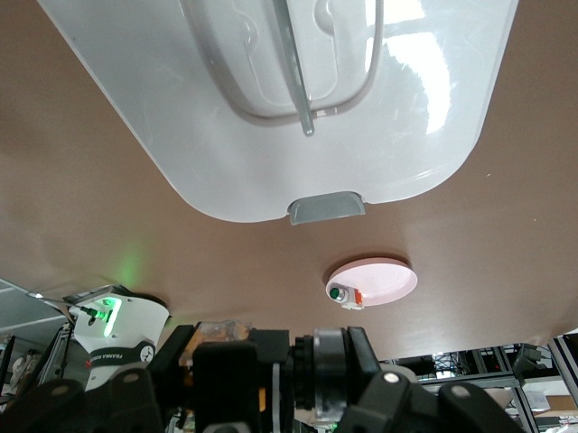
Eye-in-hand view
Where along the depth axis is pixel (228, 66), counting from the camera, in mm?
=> roughly 200 millimetres
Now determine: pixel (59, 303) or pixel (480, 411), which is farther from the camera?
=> pixel (59, 303)
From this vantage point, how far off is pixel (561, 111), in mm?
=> roughly 407 millimetres
